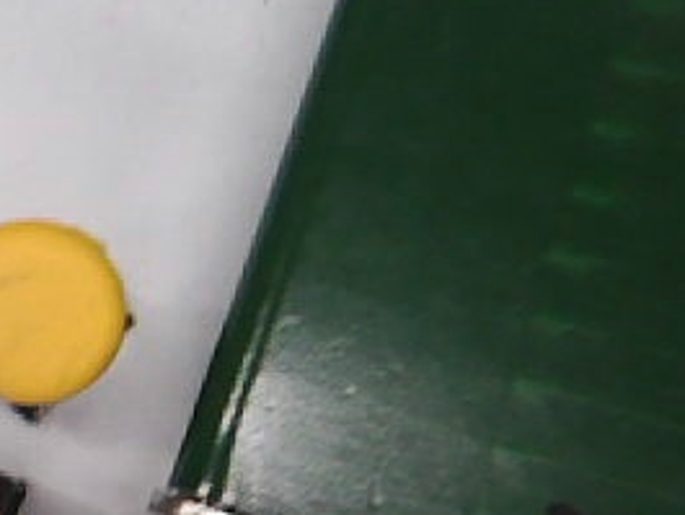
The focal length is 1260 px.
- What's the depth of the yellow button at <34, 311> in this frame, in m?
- Measured from the camera, the yellow button at <34, 311> is 0.25 m away.
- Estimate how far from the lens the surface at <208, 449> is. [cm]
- From the lens, the surface at <208, 449> is about 26 cm away.
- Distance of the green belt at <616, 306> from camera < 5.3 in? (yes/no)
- no
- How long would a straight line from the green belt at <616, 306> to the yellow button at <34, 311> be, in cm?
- The straight-line distance between the green belt at <616, 306> and the yellow button at <34, 311> is 12 cm.
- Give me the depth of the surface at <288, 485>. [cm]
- In camera coordinates, the surface at <288, 485> has a depth of 26 cm.
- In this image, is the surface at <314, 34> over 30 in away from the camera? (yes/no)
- no
